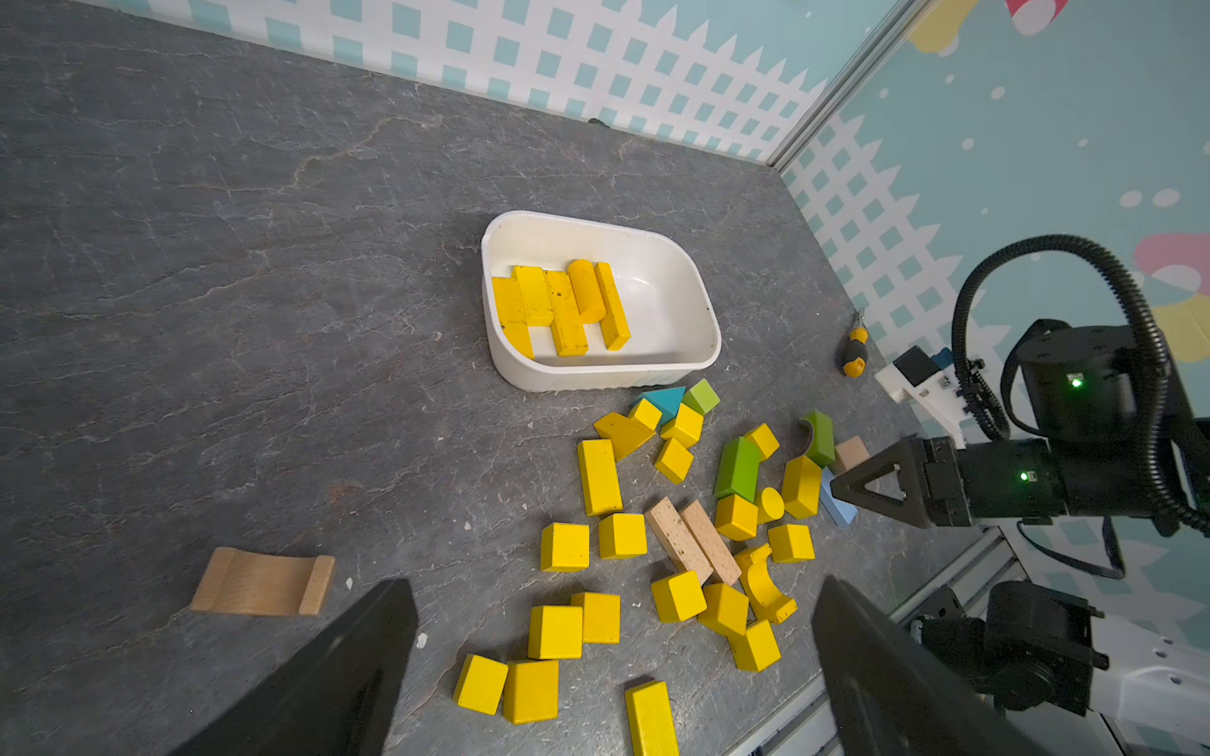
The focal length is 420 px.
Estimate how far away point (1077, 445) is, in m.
0.30
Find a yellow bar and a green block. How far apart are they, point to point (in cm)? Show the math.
Yellow bar: at (615, 329), depth: about 44.3 cm
Green block: at (741, 452), depth: about 44.4 cm
Gap in the image plane: about 18.0 cm
Depth gap = 44.4 - 44.3 = 0.1 cm
Straight-line distance = sqrt(gap in the image plane^2 + depth gap^2) = sqrt(18.0^2 + 0.1^2) = 18.0 cm
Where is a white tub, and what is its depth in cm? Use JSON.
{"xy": [674, 344], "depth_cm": 50.2}
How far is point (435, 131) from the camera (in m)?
0.49
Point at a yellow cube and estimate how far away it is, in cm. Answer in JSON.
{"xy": [481, 681], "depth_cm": 26.4}
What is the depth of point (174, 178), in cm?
33.8
